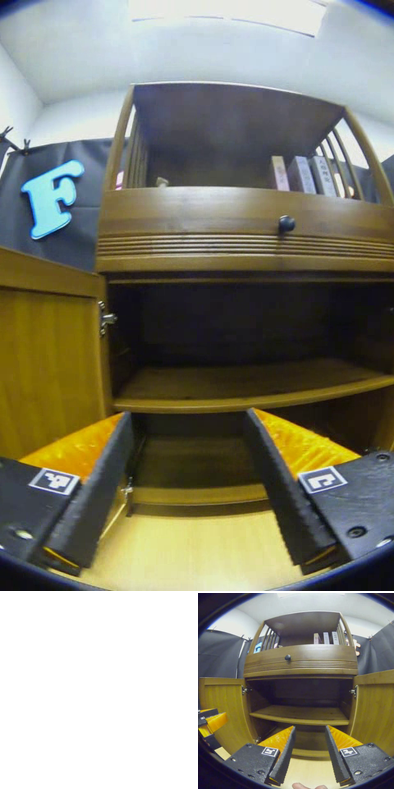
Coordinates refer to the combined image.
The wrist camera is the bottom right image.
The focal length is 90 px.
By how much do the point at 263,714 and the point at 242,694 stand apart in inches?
6.92

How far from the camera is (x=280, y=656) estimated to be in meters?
0.380

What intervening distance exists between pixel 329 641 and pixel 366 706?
605 millimetres

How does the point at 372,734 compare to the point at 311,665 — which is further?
the point at 311,665

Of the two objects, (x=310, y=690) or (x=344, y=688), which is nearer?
(x=344, y=688)

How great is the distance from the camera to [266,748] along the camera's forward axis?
6.9 centimetres

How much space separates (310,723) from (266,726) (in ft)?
1.450

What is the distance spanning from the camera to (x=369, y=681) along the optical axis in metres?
0.192

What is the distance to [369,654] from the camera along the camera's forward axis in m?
0.766

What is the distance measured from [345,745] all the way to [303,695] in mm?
637

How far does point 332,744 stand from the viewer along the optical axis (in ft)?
0.257

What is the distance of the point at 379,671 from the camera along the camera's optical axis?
2.146 feet

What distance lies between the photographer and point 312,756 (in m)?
0.396

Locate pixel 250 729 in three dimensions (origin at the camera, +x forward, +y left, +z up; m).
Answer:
(0.452, 0.304, -0.267)

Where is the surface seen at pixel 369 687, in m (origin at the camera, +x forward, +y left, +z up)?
(0.195, -0.219, 0.016)

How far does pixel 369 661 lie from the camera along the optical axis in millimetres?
766

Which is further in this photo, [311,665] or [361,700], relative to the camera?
[311,665]
